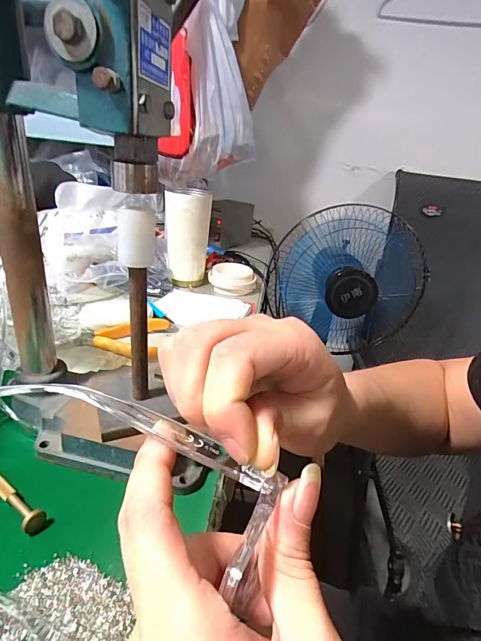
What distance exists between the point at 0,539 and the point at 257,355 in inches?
9.56

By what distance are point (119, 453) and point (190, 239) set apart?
42.2 centimetres

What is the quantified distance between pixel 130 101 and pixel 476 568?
30.9cm

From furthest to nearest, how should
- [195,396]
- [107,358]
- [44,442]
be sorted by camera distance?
[107,358] > [44,442] > [195,396]

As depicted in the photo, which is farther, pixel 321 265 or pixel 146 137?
pixel 321 265

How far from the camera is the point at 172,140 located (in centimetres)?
66.0

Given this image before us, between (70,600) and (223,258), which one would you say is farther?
(223,258)

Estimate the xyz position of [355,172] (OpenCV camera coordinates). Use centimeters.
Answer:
(33.8, -43.5, 108.8)

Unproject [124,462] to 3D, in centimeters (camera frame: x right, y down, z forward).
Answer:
(-9.3, 11.4, 29.7)

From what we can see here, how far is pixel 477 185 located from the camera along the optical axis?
3.463 feet

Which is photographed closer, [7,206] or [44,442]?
[7,206]

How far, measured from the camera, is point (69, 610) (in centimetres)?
21.7

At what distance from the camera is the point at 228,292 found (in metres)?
0.668

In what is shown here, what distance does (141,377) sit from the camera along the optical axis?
1.067 ft

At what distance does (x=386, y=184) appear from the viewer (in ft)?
3.650

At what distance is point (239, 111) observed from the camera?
0.687 metres

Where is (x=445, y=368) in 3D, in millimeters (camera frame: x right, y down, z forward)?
(193, 46, 350)

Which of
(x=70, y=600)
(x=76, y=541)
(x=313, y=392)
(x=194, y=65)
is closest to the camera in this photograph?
(x=313, y=392)

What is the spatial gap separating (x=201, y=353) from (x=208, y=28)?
698 mm

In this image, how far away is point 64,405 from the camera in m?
0.330

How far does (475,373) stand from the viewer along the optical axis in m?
0.300

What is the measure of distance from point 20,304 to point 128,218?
135mm

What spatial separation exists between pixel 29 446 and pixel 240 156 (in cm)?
62.5
